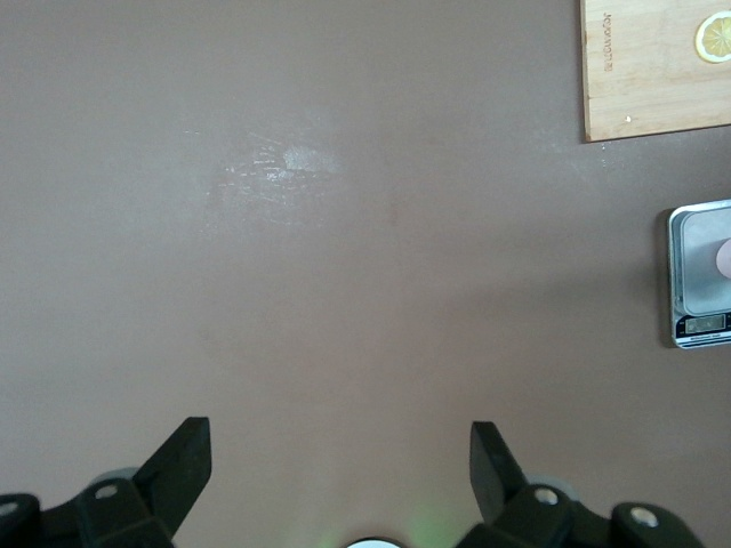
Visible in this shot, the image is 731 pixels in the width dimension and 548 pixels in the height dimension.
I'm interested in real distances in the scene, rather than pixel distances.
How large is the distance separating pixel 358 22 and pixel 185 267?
1.352ft

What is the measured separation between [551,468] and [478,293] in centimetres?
30.5

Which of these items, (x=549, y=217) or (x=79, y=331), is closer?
(x=549, y=217)

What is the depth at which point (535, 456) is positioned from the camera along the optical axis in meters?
0.682

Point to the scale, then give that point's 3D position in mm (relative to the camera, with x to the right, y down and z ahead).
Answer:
(700, 267), at (445, -15, 589)

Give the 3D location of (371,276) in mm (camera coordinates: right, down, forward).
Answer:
(4, -3, 637)

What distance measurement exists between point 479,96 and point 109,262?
0.572 metres

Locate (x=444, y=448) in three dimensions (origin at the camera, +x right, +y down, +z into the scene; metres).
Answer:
(0.117, 0.262, 0.682)

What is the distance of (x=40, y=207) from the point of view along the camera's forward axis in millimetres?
626

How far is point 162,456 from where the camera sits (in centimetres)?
12.1

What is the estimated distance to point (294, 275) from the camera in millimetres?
639

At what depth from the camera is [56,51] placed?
1.934 feet

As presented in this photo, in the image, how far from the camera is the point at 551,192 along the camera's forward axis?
611mm

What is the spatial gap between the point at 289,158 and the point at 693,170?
55.5 centimetres

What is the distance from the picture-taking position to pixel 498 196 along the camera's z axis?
614 millimetres

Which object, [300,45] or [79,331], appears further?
[79,331]

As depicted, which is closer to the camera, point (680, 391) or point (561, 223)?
point (561, 223)

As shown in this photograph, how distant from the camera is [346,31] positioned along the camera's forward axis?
1.901ft
